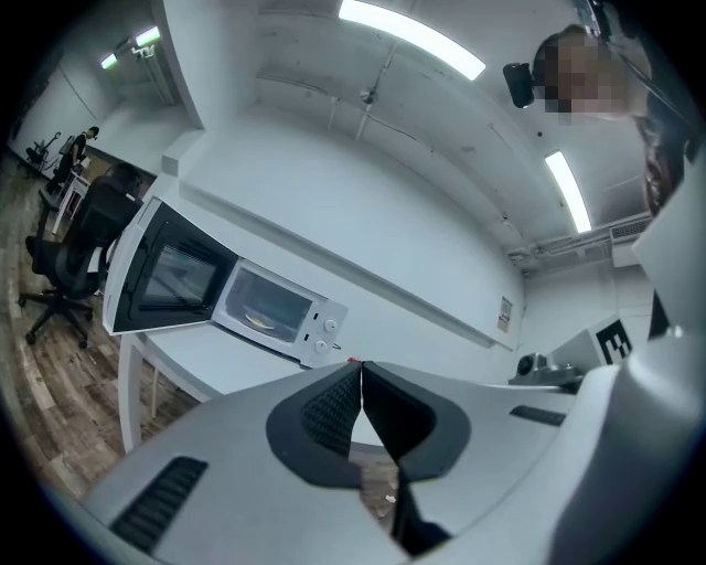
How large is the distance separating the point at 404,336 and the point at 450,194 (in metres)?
2.068

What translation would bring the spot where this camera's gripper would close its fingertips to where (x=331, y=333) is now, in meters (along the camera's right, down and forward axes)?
(-0.088, 0.117, 0.425)

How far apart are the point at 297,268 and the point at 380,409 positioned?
1.623 meters

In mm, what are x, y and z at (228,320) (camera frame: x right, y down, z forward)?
(-416, 126, 464)

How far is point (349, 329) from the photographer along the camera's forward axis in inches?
63.65

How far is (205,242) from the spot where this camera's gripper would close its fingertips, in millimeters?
431

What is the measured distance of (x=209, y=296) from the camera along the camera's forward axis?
0.406 m

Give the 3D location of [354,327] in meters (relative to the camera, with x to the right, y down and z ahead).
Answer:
(-0.009, 0.449, 1.634)

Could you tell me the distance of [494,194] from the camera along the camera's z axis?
1.824 meters

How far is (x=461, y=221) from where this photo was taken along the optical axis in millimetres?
2104

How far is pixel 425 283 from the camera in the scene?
1803 mm

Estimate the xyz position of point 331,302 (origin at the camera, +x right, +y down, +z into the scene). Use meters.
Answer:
(-0.081, 0.069, 0.551)

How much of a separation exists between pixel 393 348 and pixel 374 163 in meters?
2.208

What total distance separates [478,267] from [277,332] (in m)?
2.600

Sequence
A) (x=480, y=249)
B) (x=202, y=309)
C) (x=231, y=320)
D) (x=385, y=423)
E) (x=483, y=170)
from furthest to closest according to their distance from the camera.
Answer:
(x=480, y=249) > (x=483, y=170) > (x=231, y=320) > (x=202, y=309) > (x=385, y=423)

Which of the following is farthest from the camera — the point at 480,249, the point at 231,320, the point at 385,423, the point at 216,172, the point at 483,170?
the point at 480,249

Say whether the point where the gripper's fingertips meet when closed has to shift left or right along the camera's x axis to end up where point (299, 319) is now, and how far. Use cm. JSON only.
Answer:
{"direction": "left", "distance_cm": 20.2}

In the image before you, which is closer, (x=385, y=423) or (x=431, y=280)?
(x=385, y=423)

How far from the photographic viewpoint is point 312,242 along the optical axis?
1536 millimetres

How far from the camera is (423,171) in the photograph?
6.345ft

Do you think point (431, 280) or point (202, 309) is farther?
point (431, 280)

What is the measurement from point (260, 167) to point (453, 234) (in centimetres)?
250.0

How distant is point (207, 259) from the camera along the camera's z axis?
0.346 m

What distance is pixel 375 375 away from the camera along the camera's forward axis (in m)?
0.090

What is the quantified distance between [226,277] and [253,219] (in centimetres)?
138.0

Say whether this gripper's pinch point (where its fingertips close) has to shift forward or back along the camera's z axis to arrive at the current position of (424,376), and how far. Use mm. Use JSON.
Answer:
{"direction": "back", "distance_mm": 29}

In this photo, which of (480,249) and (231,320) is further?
(480,249)
